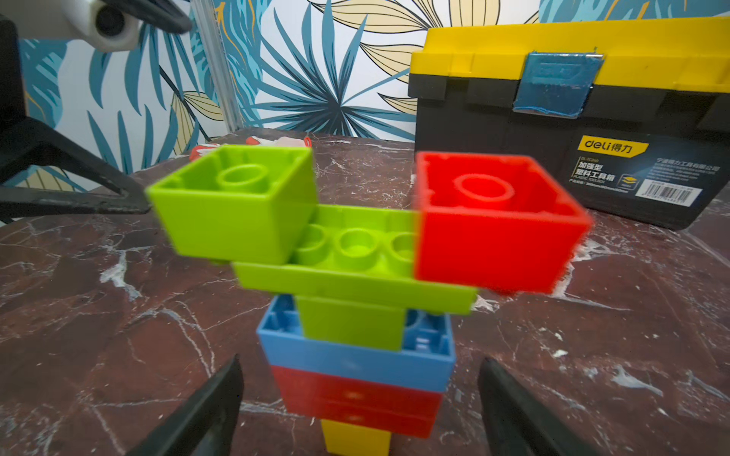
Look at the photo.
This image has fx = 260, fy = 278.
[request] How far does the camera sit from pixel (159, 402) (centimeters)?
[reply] 16.1cm.
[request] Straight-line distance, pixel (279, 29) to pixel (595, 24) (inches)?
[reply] 22.0in.
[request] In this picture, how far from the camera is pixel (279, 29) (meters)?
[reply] 0.565m.
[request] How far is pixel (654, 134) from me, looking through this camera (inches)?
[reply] 10.2in.
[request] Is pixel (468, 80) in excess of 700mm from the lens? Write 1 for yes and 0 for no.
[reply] 0
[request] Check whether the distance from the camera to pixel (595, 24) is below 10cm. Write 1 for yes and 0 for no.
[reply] 0
